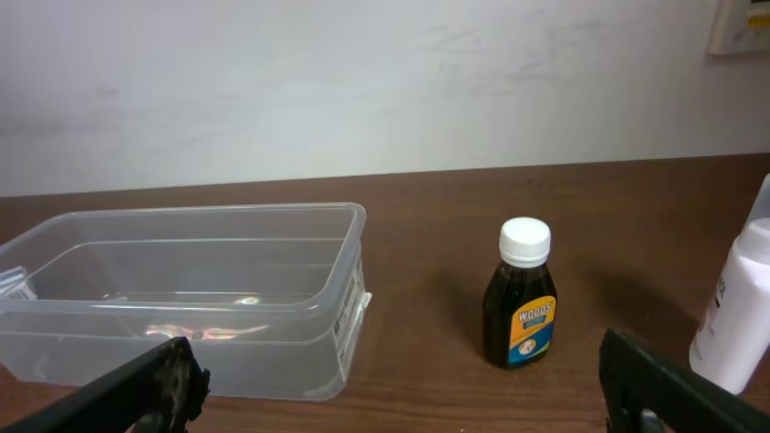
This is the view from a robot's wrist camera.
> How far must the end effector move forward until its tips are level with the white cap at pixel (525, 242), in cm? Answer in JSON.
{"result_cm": 13.9}
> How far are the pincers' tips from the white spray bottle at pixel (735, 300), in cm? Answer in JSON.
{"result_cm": 24.0}
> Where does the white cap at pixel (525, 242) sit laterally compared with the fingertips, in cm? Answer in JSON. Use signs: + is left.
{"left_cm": -8.7}
